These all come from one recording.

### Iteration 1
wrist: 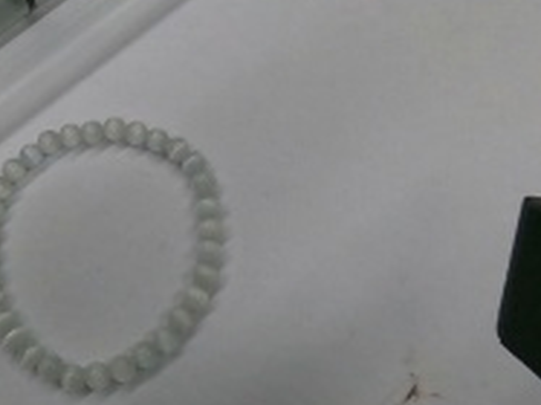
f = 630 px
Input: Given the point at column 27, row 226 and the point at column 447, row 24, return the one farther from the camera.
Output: the point at column 447, row 24
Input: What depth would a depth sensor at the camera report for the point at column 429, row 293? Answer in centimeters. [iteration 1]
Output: about 14.9 centimetres

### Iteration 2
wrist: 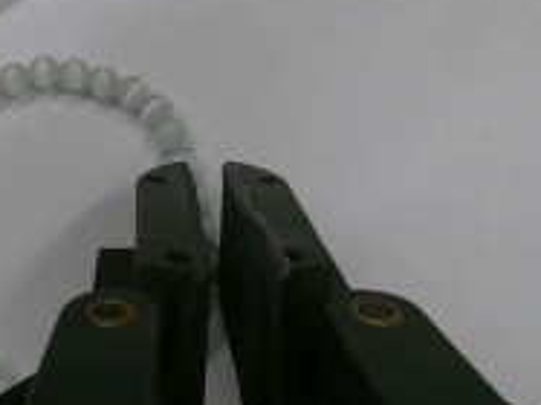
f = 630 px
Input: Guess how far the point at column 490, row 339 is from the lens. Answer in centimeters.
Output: about 11.5 centimetres
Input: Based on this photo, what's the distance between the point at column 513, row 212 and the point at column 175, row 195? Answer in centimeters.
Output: about 6.5 centimetres
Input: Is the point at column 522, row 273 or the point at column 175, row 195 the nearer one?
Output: the point at column 175, row 195
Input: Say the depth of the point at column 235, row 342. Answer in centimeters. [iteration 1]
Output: about 14.2 centimetres

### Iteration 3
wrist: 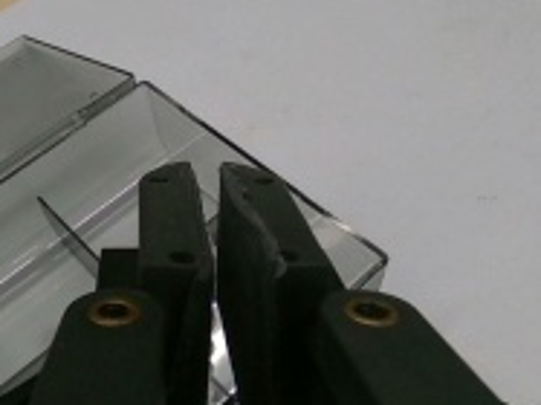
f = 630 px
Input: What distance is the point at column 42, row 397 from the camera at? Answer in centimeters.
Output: about 5.8 centimetres

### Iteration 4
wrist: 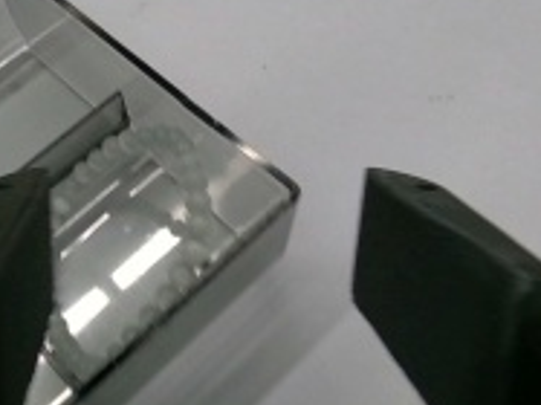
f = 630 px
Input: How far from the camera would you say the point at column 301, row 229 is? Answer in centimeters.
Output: about 18.0 centimetres
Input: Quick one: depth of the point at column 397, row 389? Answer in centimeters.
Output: about 16.2 centimetres

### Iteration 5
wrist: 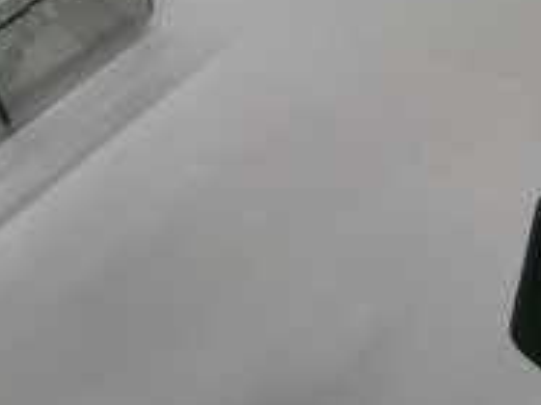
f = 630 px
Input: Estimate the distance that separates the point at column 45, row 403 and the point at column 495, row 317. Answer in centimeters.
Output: about 11.9 centimetres
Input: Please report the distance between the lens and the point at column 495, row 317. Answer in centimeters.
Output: about 17.5 centimetres
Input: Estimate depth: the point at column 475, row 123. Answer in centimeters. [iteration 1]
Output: about 16.4 centimetres
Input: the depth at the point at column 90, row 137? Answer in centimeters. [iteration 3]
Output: about 25.2 centimetres
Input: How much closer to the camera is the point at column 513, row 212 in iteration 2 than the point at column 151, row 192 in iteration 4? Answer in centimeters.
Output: 5.8 centimetres
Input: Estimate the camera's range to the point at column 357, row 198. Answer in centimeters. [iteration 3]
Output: about 27.0 centimetres
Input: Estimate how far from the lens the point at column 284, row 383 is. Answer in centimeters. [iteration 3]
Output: about 8.5 centimetres
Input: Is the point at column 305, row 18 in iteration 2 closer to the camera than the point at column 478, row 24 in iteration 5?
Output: yes
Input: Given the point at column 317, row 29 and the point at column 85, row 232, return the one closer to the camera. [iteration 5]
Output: the point at column 85, row 232
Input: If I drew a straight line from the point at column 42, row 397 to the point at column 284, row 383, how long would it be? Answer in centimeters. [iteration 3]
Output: about 3.6 centimetres
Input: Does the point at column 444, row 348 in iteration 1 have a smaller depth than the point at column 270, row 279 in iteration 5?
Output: yes
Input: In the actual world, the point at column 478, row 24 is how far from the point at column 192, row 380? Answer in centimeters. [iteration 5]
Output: about 15.1 centimetres
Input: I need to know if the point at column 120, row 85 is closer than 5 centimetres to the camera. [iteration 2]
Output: no
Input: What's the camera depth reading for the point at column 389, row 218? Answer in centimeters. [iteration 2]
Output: about 11.9 centimetres
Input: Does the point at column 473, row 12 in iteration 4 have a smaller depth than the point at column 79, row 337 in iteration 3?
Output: no
